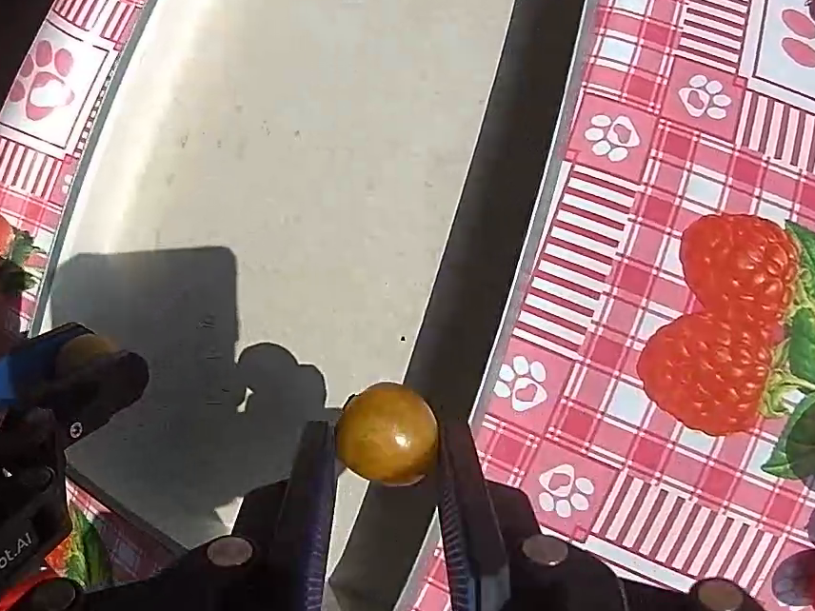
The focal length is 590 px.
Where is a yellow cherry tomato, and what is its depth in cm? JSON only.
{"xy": [386, 434], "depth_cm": 11.2}
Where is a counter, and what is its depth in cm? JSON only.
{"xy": [684, 139], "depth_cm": 18.8}
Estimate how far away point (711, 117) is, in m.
0.185
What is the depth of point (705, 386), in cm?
17.5
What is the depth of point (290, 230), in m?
0.239
